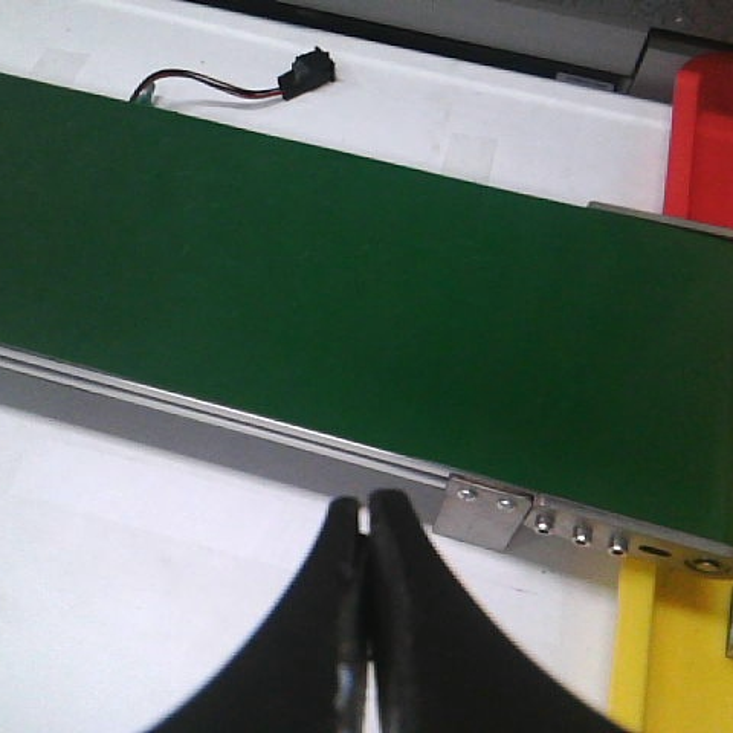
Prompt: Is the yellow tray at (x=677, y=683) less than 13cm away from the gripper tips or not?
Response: no

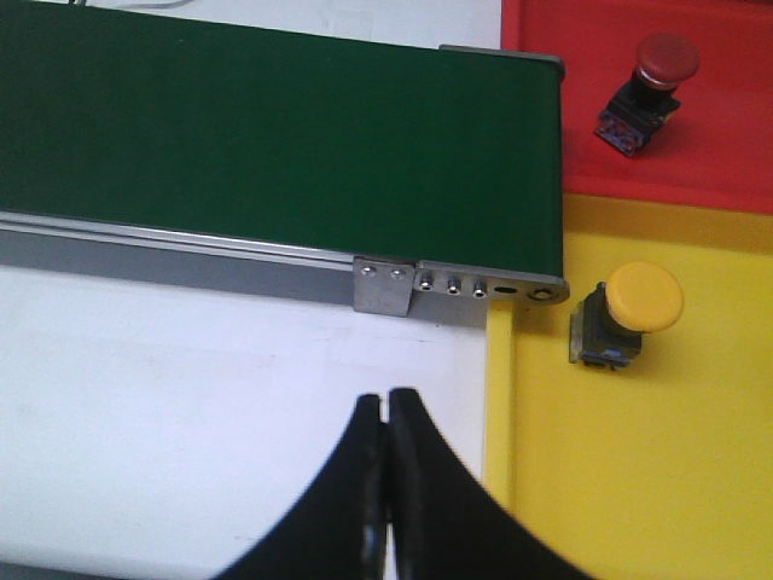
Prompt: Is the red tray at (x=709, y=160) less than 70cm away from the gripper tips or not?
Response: yes

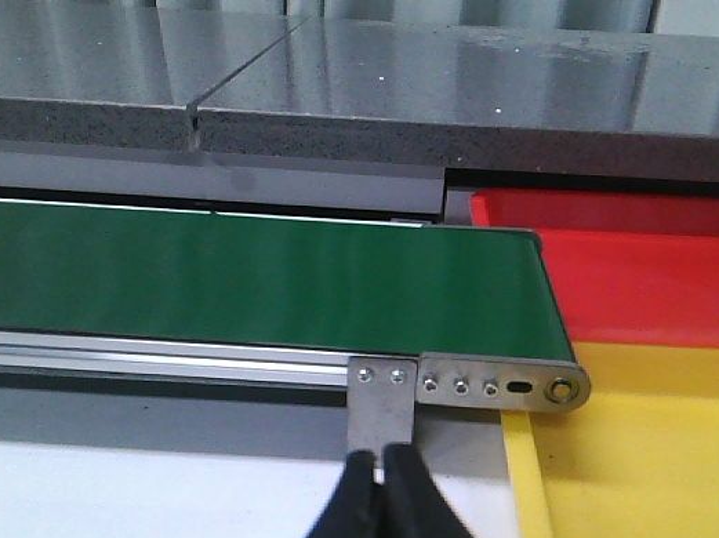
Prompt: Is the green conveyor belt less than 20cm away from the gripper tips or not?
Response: no

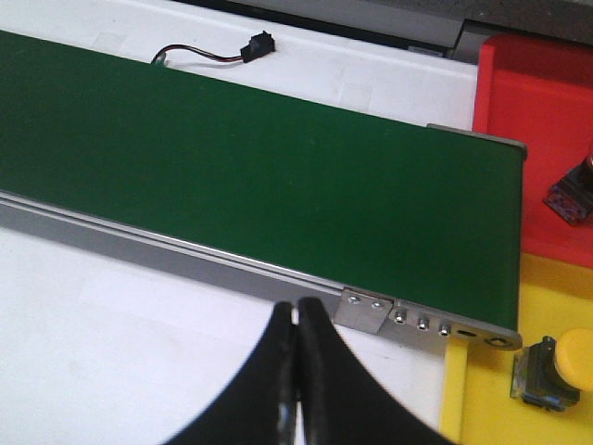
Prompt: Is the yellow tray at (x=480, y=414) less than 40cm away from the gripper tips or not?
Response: yes

